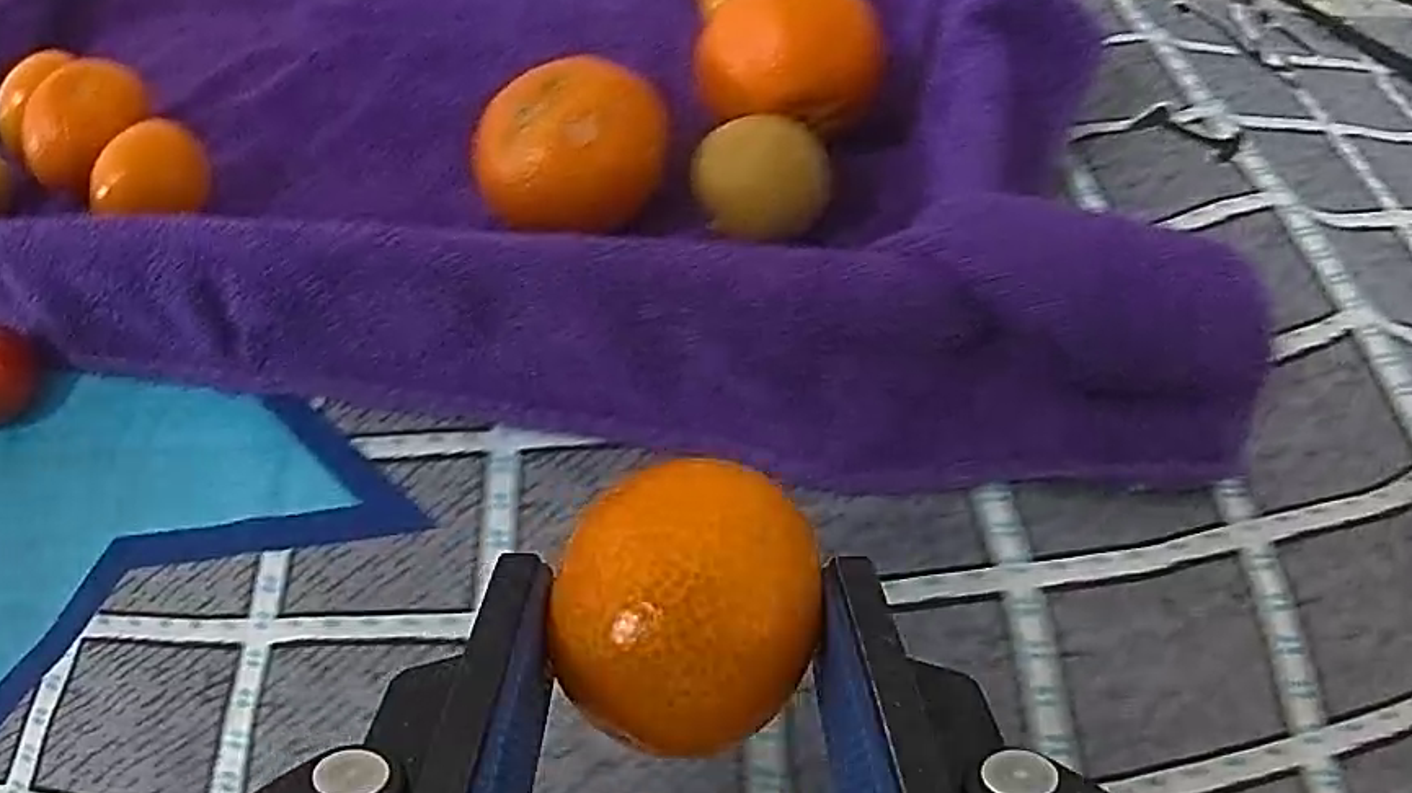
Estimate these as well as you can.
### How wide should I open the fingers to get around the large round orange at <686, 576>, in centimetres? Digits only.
2.9

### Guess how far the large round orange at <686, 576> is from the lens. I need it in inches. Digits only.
4.1

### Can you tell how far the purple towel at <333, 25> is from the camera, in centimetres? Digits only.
29.8

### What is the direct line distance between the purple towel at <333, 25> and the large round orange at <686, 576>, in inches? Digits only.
10.1

